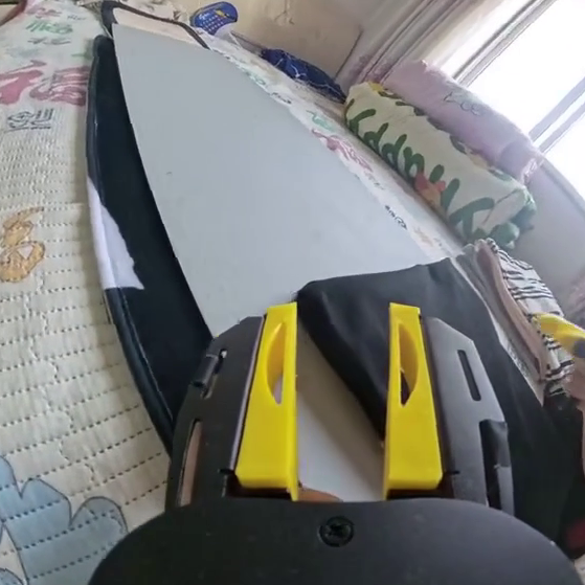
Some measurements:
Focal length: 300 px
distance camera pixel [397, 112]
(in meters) 1.63 m.
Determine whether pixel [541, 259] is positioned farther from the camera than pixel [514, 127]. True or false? True.
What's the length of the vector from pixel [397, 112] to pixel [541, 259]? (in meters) 1.58 m.
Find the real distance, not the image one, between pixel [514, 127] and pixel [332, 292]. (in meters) 1.83 m.
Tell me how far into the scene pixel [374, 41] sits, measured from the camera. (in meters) 2.40 m.
